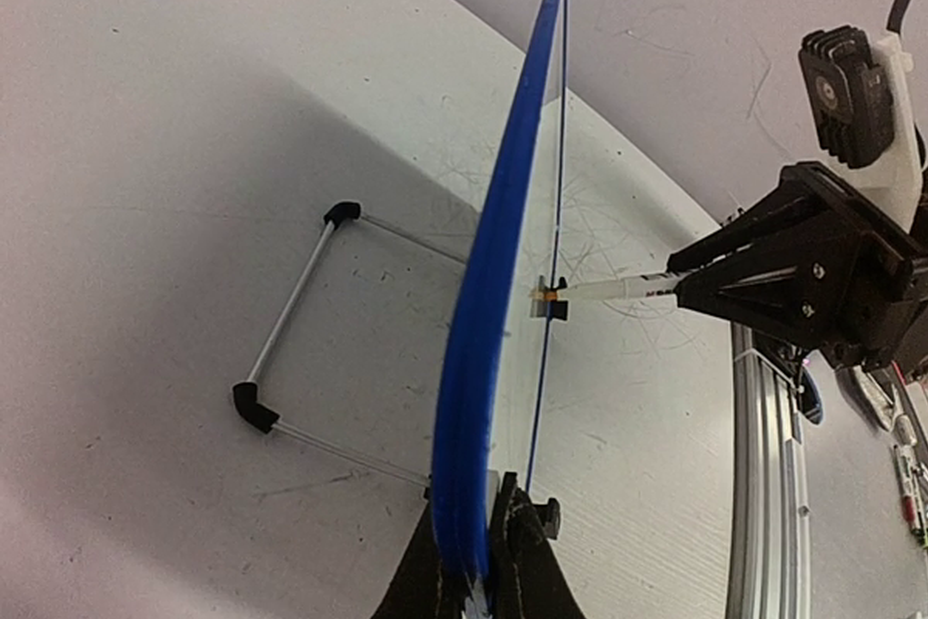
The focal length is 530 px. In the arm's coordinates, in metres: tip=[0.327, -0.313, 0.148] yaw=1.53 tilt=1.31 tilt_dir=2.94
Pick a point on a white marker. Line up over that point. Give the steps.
White marker: at (658, 283)
Going straight down, the gripper lands at: (300, 585)
Gap right in the picture ≈ 0.099 m
Gap up in the picture ≈ 0.118 m
Picture right, in the arm's axes = (cos(yaw), sin(yaw)) = (cos(1.53), sin(1.53)) = (0.041, 0.999)
Picture up, in the arm's axes = (-sin(yaw), cos(yaw)) = (-0.999, 0.041)
Move = gap right · picture right + gap up · picture up = 0.099 · (0.041, 0.999) + 0.118 · (-0.999, 0.041) = (-0.114, 0.104) m
Target = tip + move = (0.327, -0.313) + (-0.114, 0.104) = (0.213, -0.209) m
Distance to move = √((-0.114)² + 0.104²) = 0.154 m
Lined up to begin with (within 0.02 m)? 0.154 ≥ 0.02, so no
